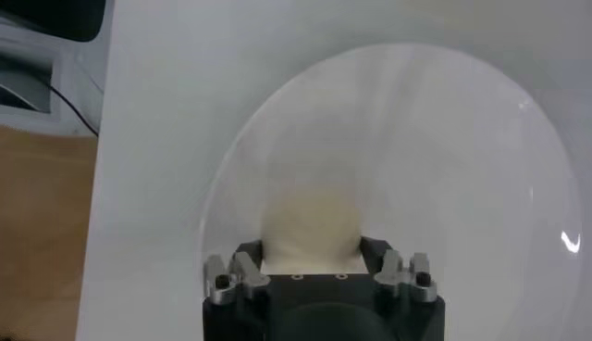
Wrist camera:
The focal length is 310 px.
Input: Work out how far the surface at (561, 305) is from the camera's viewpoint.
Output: Approximately 266 mm.
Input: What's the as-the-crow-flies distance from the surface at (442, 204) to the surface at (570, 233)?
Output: Approximately 111 mm.
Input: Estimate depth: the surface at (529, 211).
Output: Approximately 257 mm.
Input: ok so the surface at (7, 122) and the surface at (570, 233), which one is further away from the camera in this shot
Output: The surface at (7, 122).
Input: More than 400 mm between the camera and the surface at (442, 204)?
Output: No.
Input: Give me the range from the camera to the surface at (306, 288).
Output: Approximately 151 mm.
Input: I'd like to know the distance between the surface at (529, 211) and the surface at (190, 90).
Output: Approximately 294 mm.
